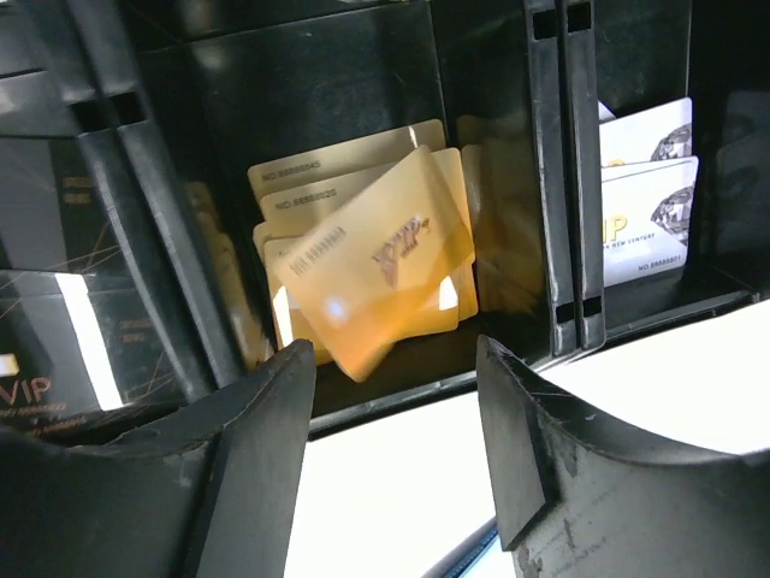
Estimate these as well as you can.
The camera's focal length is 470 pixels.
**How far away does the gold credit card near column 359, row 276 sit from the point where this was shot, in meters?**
0.197 meters

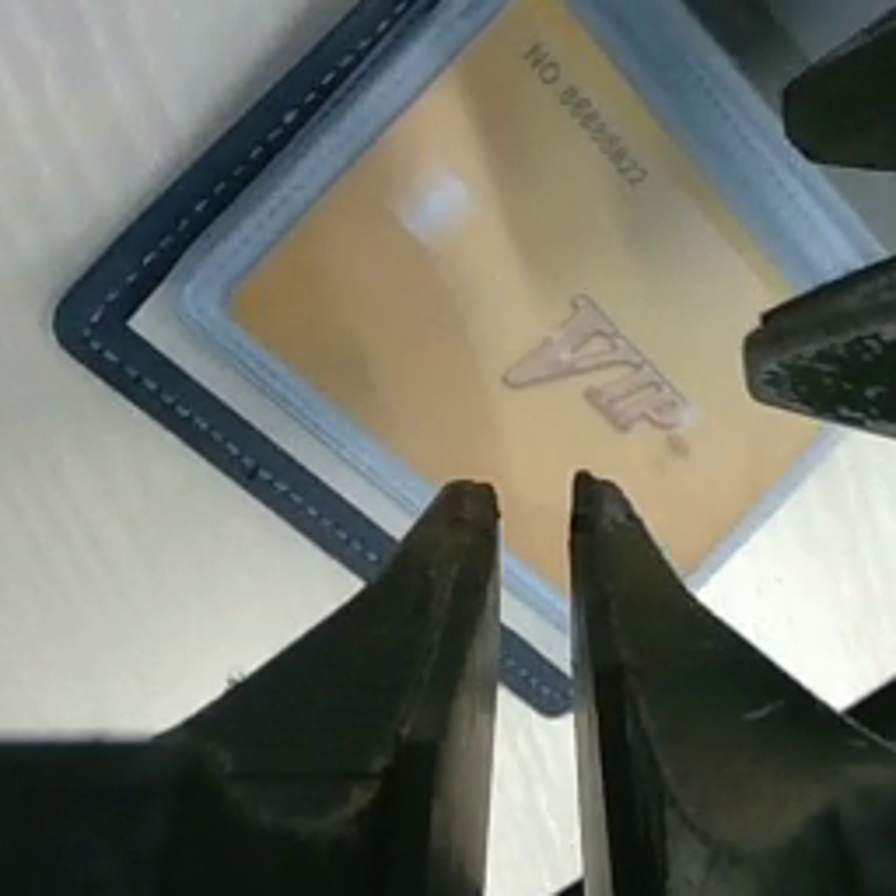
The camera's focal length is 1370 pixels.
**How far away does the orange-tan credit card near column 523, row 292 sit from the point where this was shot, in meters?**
0.177 meters

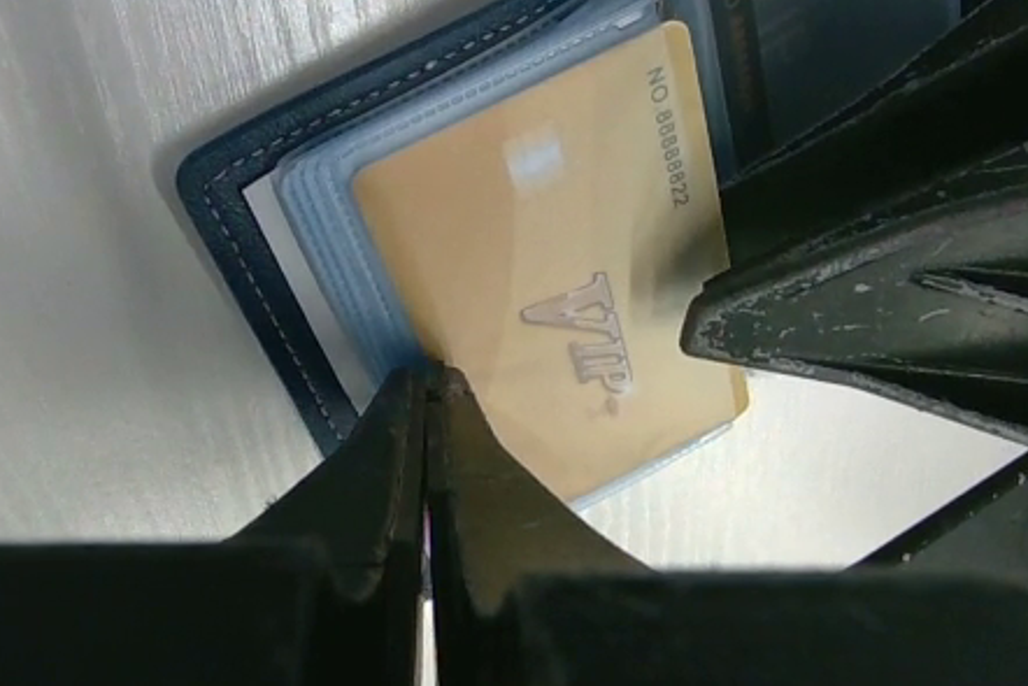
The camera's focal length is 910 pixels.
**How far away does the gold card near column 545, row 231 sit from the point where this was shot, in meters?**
0.140 meters

